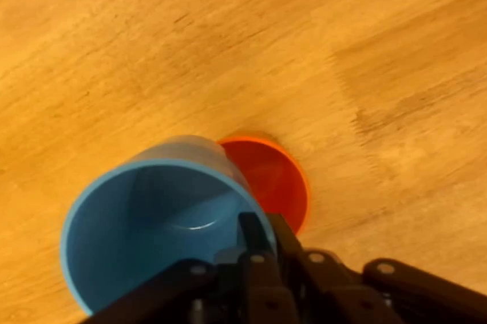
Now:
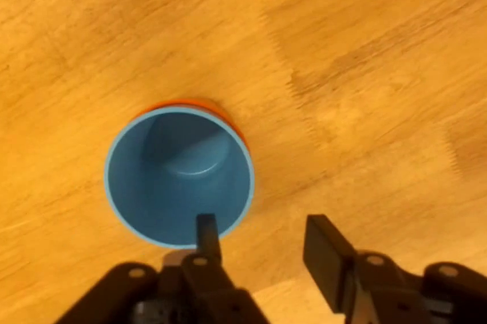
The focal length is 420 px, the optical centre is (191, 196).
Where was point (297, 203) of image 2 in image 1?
[355, 237]
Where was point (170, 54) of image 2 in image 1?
[240, 88]
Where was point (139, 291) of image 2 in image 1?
on the gripper
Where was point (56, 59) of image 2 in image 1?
[132, 88]
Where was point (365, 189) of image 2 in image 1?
[425, 228]
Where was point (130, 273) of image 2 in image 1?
on the gripper
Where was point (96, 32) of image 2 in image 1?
[172, 66]
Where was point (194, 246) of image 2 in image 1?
moved
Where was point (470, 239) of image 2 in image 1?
out of view
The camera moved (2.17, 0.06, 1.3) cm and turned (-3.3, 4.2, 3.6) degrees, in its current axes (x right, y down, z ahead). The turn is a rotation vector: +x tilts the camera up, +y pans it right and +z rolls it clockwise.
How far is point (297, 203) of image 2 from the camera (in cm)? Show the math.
Match in image 1: (355, 237)
Lens distortion: small
Without the rotation = (355, 237) rotated by (3.3, -4.2, -3.6) degrees = (321, 203)
Disparity in x = 321 − 297 = 24 px
Pixels from centre = 321 − 191 = 130 px
Depth = (focal length × move right − pixels from centre × move ahead) / disparity = (420 × 2.17 − 130 × 1.3) / 24 = (911.4 − 169) / 24 = 742.4 / 24 = 30.9 cm
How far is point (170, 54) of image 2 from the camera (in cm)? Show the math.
Match in image 1: (240, 88)
Lens distortion: small
Without the rotation = (240, 88) rotated by (3.3, -4.2, -3.6) degrees = (202, 61)
Disparity in x = 202 − 170 = 32 px
Pixels from centre = 202 − 191 = 11 px
Depth = (focal length × move right − pixels from centre × move ahead) / disparity = (420 × 2.17 − 11 × 1.3) / 32 = (911.4 − 14.3) / 32 = 897.1 / 32 = 28.0 cm
